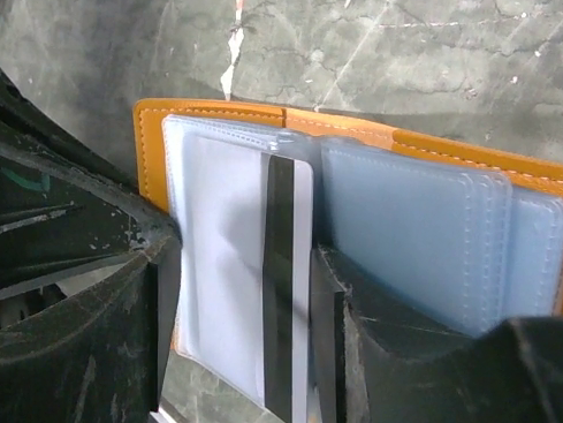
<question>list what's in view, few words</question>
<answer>Black gripper, orange-tan card holder, clear plastic sleeves, white card with black stripe, grey surface</answer>
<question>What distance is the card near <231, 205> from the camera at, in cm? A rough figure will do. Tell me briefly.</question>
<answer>Estimated at 16 centimetres.</answer>
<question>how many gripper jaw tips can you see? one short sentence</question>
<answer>There are two jaw tips.</answer>
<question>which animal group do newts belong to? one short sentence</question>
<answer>Newts are amphibians.</answer>
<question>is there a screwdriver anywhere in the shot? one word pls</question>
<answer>No</answer>
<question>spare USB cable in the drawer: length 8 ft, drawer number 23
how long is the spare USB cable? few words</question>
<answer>8 ft</answer>
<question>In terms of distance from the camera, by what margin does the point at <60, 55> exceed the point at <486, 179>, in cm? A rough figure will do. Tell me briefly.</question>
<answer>13 centimetres, approximately.</answer>
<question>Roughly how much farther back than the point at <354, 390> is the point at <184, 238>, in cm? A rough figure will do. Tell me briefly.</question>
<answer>by 10 centimetres</answer>
